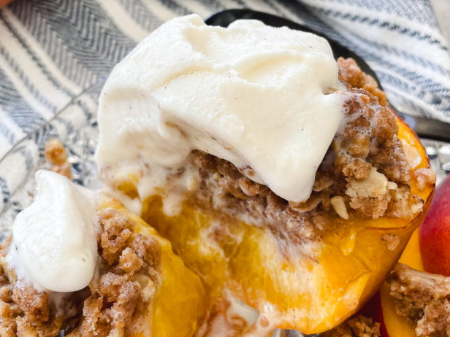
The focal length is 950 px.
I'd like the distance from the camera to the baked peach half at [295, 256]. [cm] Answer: The depth is 24.9 centimetres.
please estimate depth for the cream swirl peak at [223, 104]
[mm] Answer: It's 235 millimetres away.
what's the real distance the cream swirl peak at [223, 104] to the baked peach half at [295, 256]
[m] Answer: Approximately 0.046 metres.
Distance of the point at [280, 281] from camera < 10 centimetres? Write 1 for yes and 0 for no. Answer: 0
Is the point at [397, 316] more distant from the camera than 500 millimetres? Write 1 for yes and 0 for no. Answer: 0
